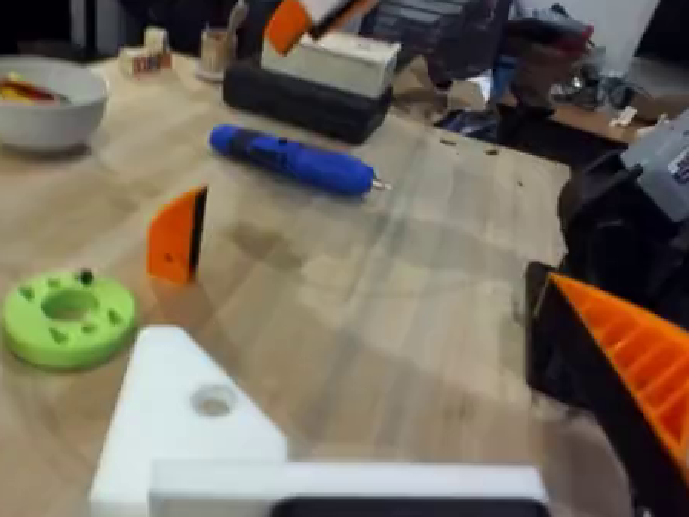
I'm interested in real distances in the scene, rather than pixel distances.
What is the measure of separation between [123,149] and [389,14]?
1.341m

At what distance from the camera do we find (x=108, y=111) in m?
0.727

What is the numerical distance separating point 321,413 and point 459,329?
0.173m

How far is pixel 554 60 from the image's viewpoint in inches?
80.03

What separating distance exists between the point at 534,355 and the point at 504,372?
0.098 ft

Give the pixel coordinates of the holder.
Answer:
[186, 428]

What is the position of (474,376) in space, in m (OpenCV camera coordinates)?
(0.100, 0.092, 0.449)

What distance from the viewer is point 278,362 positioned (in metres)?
0.404

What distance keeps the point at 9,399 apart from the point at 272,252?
265 mm

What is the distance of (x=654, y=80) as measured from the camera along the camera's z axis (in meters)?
2.135

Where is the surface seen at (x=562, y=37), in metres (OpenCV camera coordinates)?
(0.733, -0.751, 2.004)

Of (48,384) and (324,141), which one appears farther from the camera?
(324,141)

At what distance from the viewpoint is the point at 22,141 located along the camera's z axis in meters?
0.549

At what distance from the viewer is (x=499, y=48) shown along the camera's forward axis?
1.798 m

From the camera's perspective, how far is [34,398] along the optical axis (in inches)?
12.70

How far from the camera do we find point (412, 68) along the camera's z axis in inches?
61.24

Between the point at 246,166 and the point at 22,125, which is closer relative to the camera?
the point at 22,125

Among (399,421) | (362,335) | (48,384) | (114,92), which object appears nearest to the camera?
(48,384)
